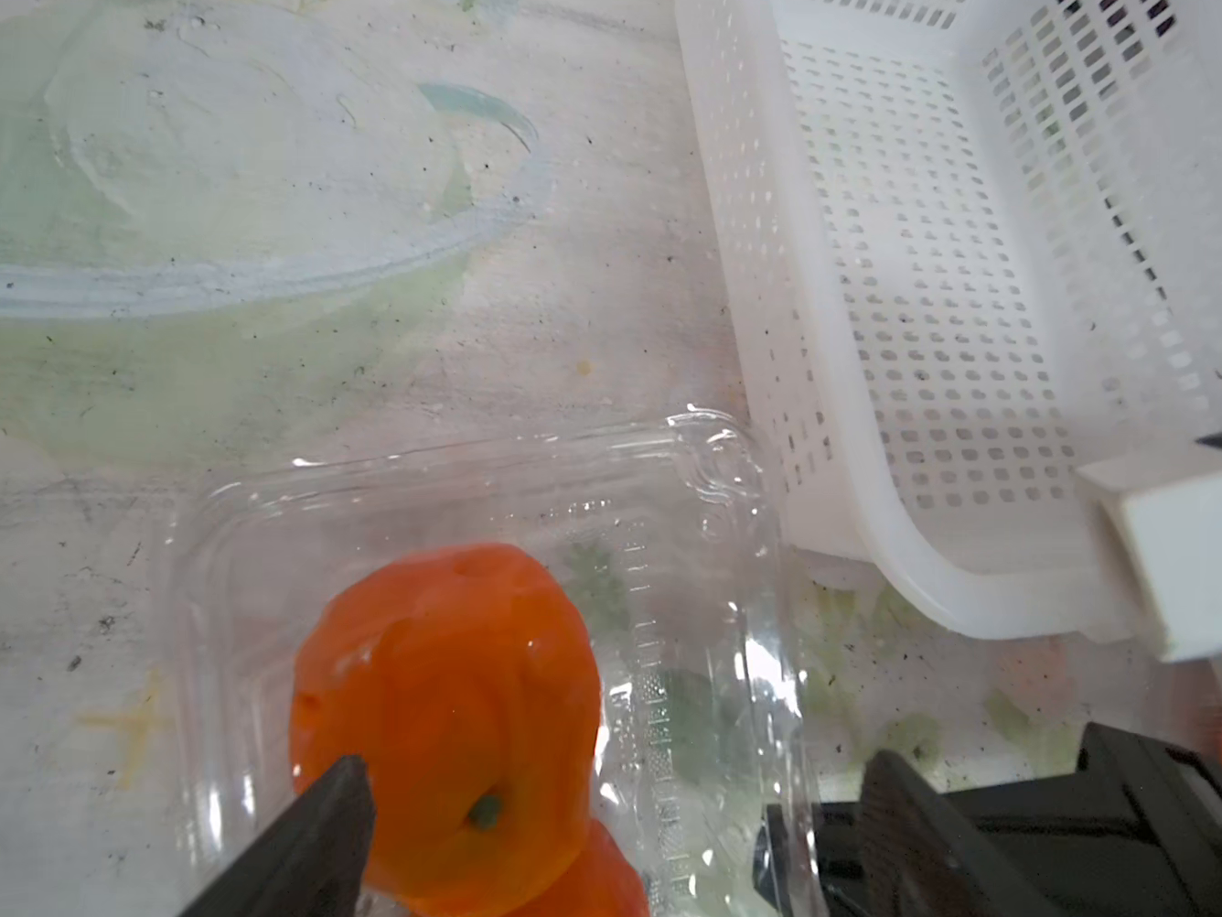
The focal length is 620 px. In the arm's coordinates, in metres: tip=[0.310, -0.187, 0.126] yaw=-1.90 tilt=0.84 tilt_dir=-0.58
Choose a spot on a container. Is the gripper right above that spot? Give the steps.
Container: pixel (639, 510)
Going straight down, the gripper lands at: (577, 762)
Gap right in the picture ≈ 0.039 m
Gap up in the picture ≈ 0.072 m
Picture right, in the arm's axes = (cos(yaw), sin(yaw)) = (cos(-1.90), sin(-1.90)) = (-0.323, -0.946)
Picture up, in the arm's axes = (-sin(yaw), cos(yaw)) = (0.946, -0.323)
Move = gap right * picture right + gap up * picture up = 0.039 * (-0.323, -0.946) + 0.072 * (0.946, -0.323) = (0.056, -0.060) m
New position = tip + move = (0.310, -0.187) + (0.056, -0.060) = (0.366, -0.247) m
Distance to move = sqrt(0.056^2 + (-0.060)^2) = 0.082 m
Lined up (within 0.02 m)? 0.082 >= 0.02, so no
